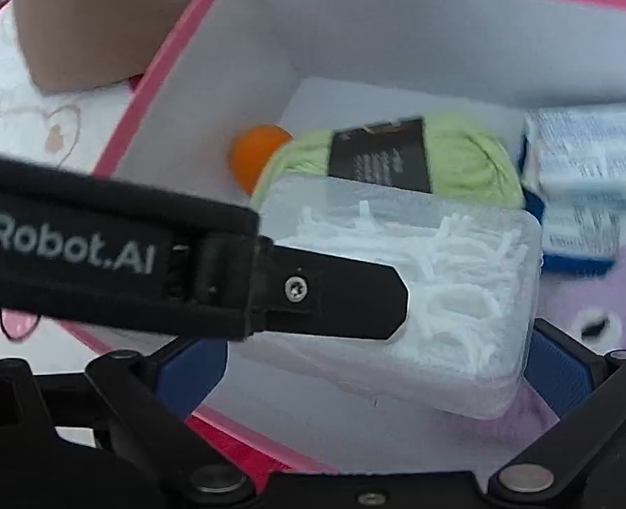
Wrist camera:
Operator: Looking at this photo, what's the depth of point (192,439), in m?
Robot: 0.070 m
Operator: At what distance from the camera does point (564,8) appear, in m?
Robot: 0.182 m
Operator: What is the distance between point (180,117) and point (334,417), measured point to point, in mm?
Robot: 172 mm
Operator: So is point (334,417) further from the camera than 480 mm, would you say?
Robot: no
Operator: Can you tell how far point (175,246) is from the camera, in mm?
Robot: 76 mm
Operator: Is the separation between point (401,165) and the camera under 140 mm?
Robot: no
